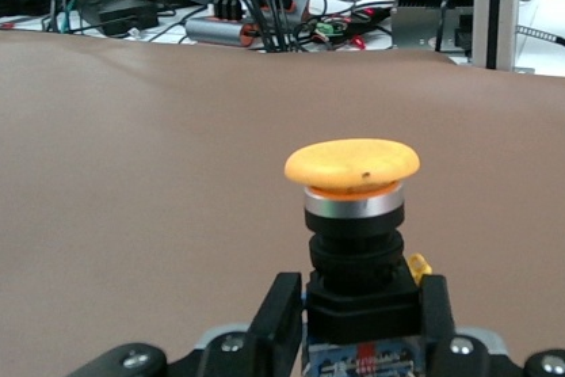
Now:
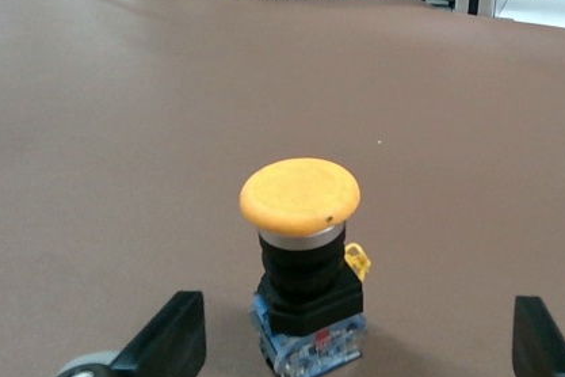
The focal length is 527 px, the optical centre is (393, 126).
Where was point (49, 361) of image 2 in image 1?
out of view
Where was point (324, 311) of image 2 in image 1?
moved
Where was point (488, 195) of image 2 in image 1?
[523, 306]
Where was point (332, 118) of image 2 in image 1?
hidden
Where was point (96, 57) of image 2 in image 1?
[101, 138]
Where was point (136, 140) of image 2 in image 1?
[138, 245]
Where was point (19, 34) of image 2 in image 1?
[24, 113]
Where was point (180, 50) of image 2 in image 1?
[187, 125]
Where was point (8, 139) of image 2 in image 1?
[5, 250]
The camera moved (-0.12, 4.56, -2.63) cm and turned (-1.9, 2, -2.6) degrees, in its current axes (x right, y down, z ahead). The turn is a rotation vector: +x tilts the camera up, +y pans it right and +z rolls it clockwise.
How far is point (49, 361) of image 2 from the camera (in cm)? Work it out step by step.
Same point in image 1: out of view, so can't triangulate
Estimated depth ≈ 19.3 cm
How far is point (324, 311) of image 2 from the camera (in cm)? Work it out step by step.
Same point in image 1: it moved, so can't triangulate
Estimated depth ≈ 18.0 cm
